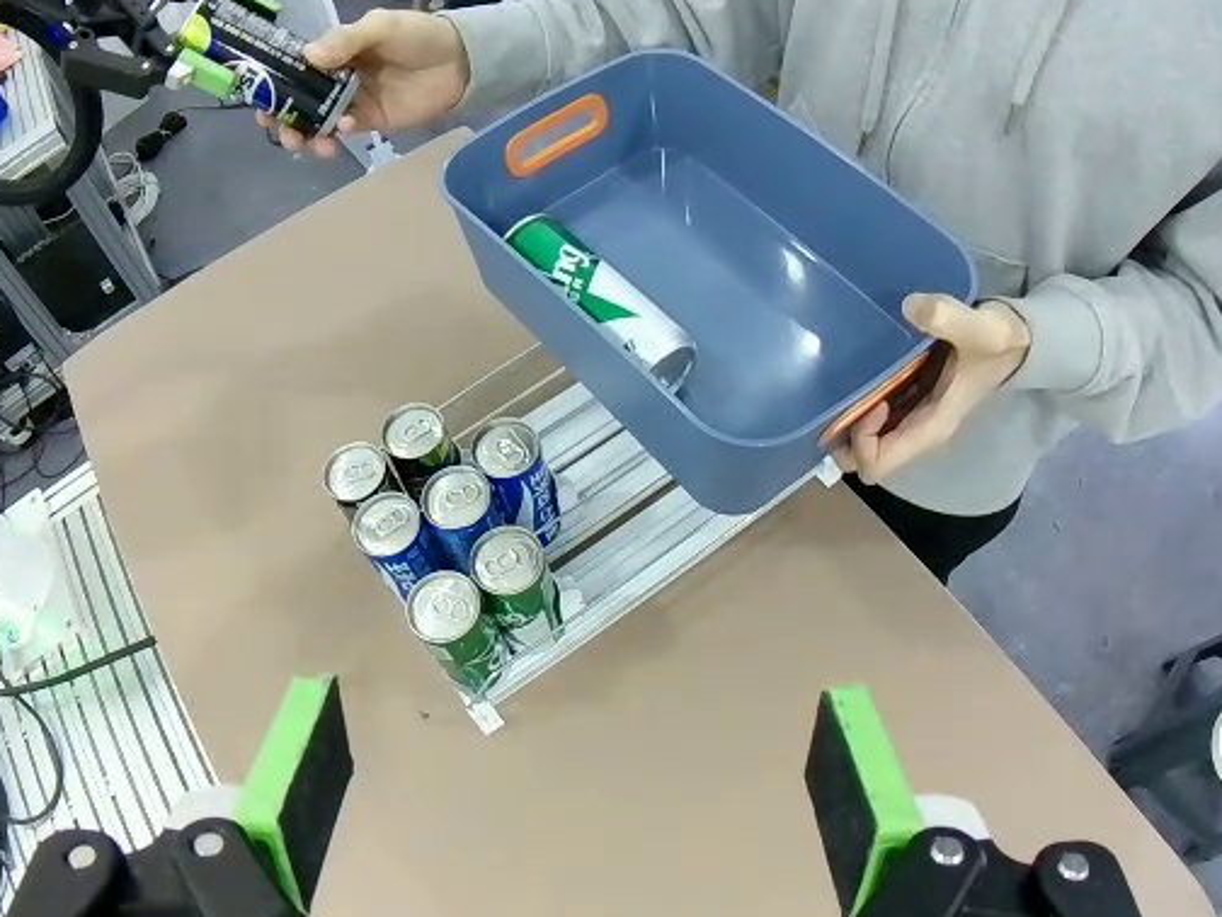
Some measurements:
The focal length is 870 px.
How wide is the green can near (x=449, y=619), so I know how far to open the claw?
a: 0.097 m b: 0.010 m c: 0.021 m d: 0.045 m
d

depth from camera for the green can near (x=449, y=619)
a: 0.578 m b: 0.909 m c: 0.234 m d: 0.367 m
a

i need the depth for the blue tub near (x=745, y=226)
a: 0.556 m b: 0.813 m c: 1.187 m d: 1.735 m
a

